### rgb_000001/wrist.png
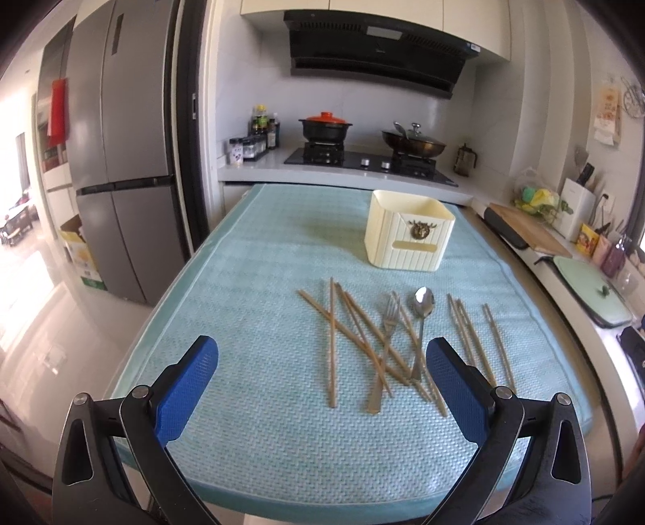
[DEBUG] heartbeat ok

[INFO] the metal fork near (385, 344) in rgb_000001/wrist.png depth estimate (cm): 32.8
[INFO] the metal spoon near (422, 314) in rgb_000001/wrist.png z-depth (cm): 37.8
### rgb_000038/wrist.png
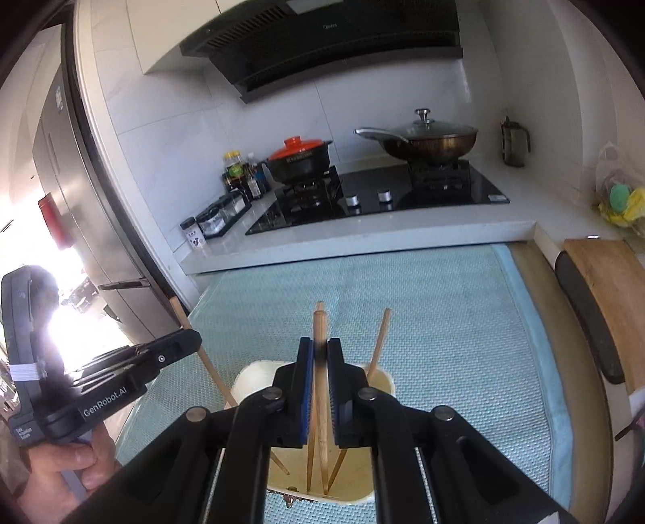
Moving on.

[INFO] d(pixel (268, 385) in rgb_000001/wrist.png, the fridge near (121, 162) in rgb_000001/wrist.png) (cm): 111.4
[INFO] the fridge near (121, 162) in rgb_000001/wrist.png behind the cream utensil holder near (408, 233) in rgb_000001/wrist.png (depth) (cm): 31.4
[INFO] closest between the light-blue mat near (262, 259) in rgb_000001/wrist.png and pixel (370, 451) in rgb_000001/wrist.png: pixel (370, 451) in rgb_000001/wrist.png
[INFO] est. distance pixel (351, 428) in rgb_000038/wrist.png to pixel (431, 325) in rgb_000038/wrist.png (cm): 33.6
